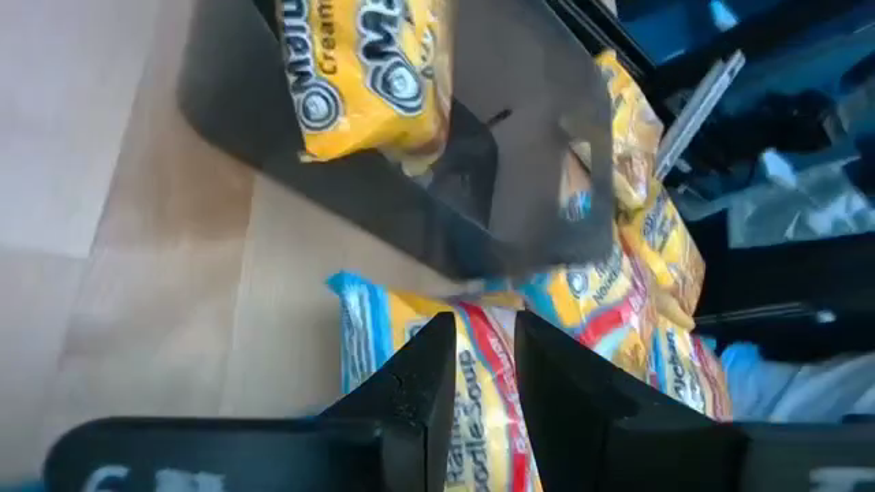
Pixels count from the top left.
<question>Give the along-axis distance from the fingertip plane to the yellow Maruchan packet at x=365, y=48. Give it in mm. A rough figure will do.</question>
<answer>About 50 mm</answer>
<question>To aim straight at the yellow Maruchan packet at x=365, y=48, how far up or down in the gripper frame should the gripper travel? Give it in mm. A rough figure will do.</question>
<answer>67 mm up</answer>
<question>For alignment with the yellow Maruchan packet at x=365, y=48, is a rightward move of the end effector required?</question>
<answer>No</answer>
